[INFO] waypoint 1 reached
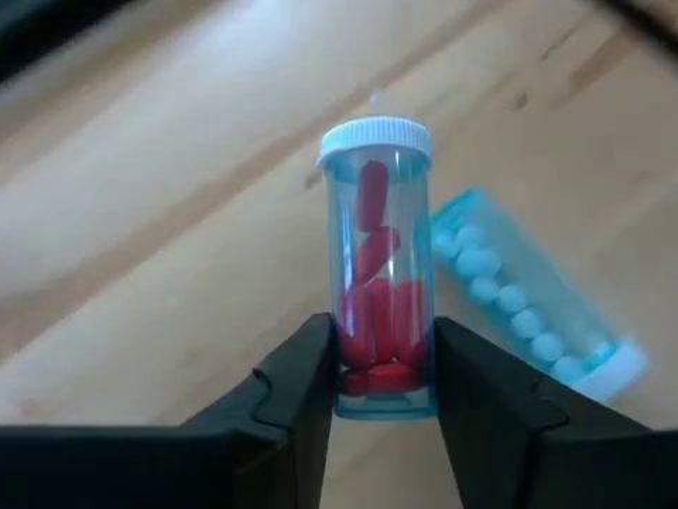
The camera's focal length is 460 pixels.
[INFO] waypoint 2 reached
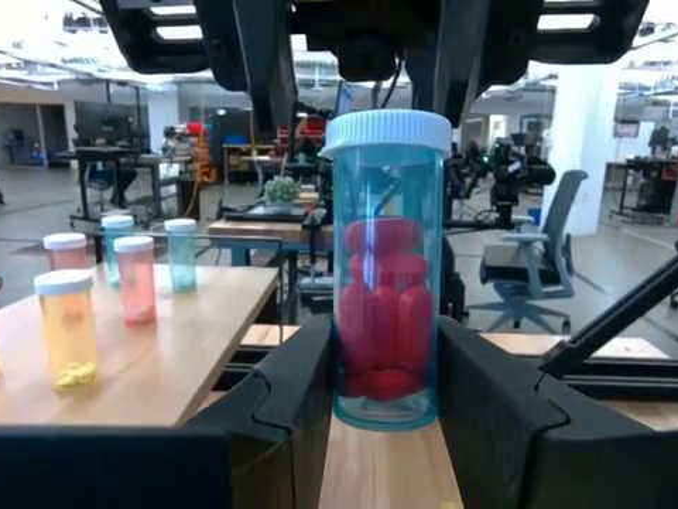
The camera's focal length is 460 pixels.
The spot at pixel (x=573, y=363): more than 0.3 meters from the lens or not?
Yep
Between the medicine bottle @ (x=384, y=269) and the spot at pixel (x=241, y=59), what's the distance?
About 0.096 meters apart.
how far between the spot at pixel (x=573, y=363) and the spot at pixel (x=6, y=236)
That's roughly 5.023 meters.
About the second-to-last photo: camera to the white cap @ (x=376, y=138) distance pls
It's 0.098 meters away.
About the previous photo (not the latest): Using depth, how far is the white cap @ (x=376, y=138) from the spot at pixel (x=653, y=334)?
Roughly 0.095 meters in a straight line.
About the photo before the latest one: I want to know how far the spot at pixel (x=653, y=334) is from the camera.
0.123 meters from the camera.
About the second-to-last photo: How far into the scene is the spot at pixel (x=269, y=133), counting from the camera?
It's roughly 0.150 meters from the lens.
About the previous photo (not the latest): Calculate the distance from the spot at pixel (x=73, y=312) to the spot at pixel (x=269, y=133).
About 0.081 meters, straight-line.
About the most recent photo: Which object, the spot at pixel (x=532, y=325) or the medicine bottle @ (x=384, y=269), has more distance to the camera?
The spot at pixel (x=532, y=325) lies farther out.
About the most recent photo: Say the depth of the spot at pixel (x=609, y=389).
Roughly 0.498 meters from the viewpoint.
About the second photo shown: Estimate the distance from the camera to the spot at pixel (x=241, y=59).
Roughly 0.149 meters.
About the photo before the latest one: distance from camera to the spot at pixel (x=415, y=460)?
Its depth is about 0.119 meters.
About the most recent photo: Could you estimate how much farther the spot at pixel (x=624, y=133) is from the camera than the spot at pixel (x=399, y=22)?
It's 4.611 meters deeper.
